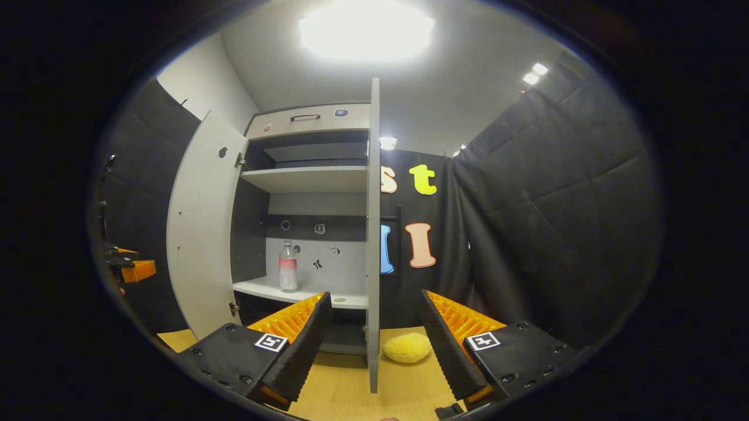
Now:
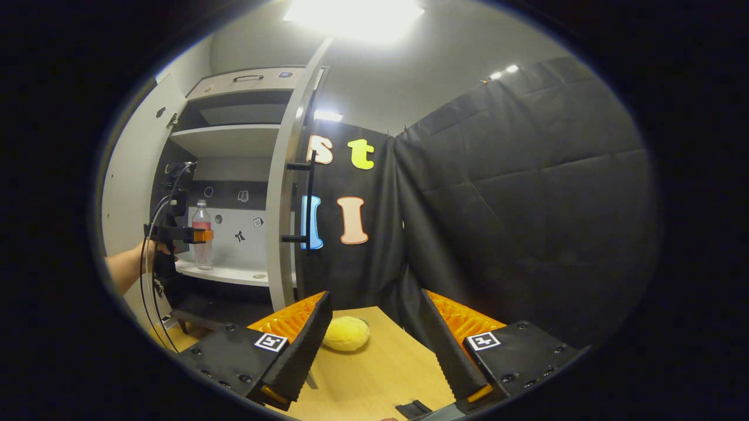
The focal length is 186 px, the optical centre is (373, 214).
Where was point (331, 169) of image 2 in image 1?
[397, 197]
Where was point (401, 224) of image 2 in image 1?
[466, 245]
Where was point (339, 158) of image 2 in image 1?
[402, 185]
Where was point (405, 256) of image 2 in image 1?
[473, 277]
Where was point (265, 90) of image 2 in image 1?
[327, 130]
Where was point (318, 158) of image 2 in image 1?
[383, 187]
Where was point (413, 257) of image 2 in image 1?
[481, 277]
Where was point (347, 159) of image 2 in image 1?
[411, 186]
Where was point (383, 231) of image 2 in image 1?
[450, 253]
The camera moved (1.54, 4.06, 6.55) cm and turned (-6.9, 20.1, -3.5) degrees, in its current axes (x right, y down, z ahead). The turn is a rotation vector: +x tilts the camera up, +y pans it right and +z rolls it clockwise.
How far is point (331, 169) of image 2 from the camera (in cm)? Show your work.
In image 1: (397, 197)
Lens distortion: too large to triangulate
Depth ≈ 105.5 cm
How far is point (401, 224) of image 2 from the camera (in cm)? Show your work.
In image 1: (466, 245)
Lens distortion: too large to triangulate
Depth ≈ 115.3 cm
